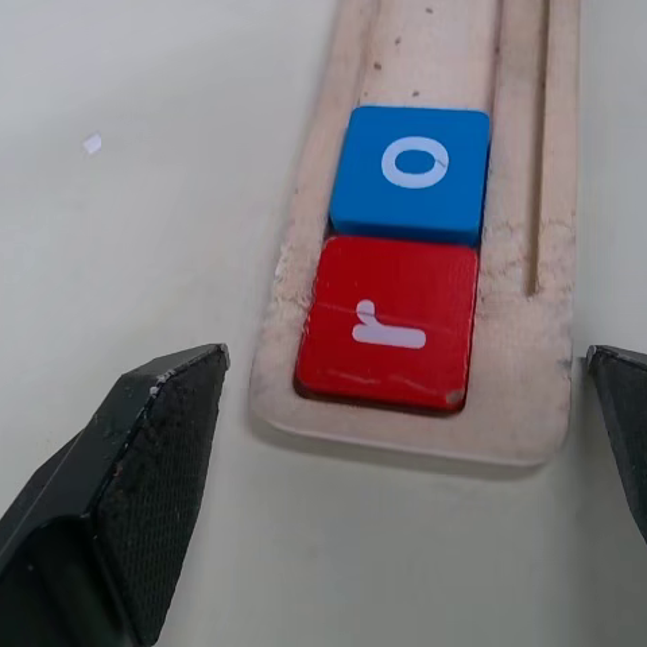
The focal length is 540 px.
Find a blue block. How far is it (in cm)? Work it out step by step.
Location: (411, 165)
Endpoints: (340, 166), (484, 179)
Apparent size = √((484 - 340)² + (179 - 166)²) = 145 px
Real size ≈ 2.9 cm
Depth = focal length · real size / apparent size = 540 · 2.9 / 145 = 10.8 cm
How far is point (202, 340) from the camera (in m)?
0.11
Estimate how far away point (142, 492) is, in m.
0.07
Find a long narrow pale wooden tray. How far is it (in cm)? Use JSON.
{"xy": [499, 57], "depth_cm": 12.3}
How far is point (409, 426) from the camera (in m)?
0.09
